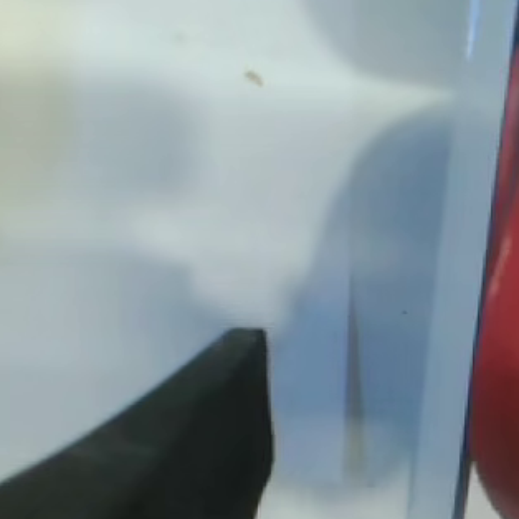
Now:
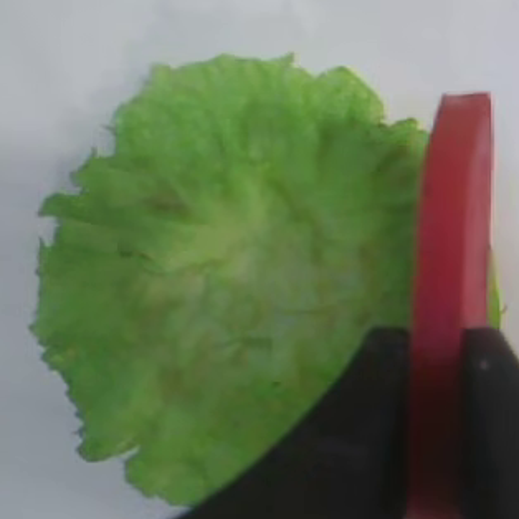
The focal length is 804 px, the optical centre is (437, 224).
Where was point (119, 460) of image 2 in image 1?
out of view
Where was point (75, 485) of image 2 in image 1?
out of view
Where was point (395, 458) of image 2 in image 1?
on the gripper
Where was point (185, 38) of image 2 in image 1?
out of view
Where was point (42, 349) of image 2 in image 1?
out of view
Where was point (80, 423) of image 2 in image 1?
out of view
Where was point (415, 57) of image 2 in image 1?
out of view
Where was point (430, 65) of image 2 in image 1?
out of view
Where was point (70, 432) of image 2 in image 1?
out of view
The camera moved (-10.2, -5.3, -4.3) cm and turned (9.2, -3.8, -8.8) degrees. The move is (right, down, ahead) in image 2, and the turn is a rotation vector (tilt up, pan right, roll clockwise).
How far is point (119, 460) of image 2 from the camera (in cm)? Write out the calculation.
Match in image 1: out of view, so can't triangulate
Depth by eye ≈ 24.5 cm
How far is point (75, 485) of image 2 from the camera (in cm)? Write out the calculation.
Match in image 1: out of view, so can't triangulate
Depth by eye ≈ 24.8 cm
